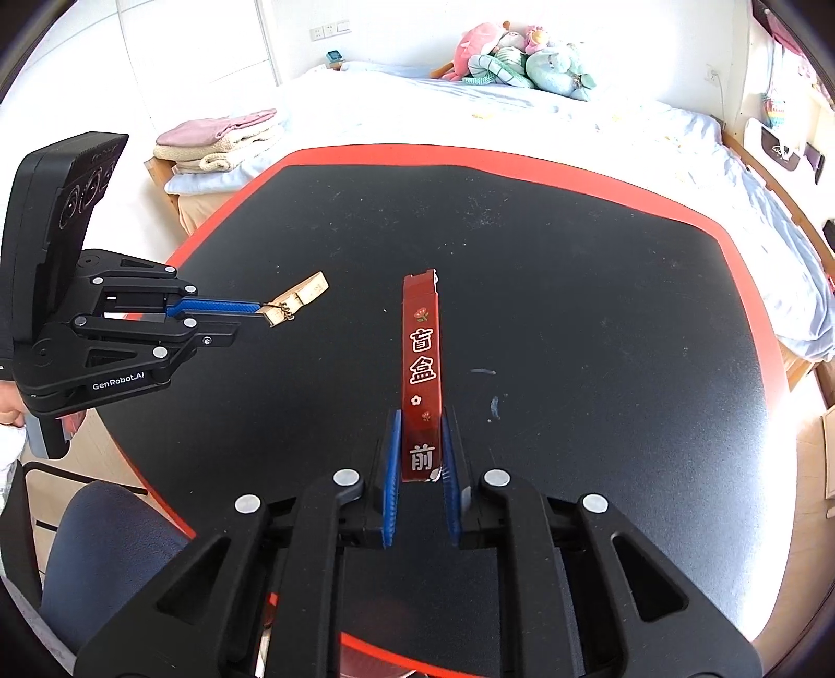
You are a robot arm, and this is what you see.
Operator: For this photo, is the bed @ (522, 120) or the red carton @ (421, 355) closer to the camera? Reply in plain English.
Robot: The nearer one is the red carton.
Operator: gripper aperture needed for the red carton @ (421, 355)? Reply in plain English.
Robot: Something like 1.6 cm.
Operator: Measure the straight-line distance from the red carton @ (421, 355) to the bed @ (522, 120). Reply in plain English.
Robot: It comes to 79.3 cm.
